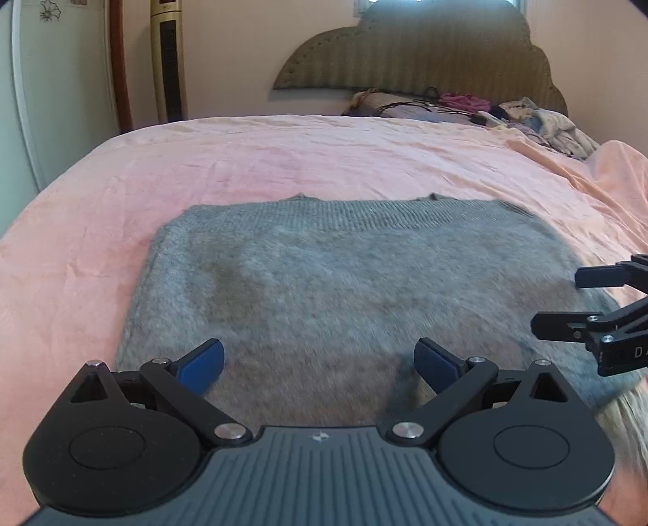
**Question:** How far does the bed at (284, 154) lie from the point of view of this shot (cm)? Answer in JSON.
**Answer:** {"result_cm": 41.9}

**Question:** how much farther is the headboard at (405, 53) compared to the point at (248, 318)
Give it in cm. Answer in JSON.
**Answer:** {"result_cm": 96.8}

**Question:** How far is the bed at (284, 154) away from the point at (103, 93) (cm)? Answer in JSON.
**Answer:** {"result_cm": 117.0}

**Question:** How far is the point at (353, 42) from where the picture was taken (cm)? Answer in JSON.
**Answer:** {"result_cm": 108.1}

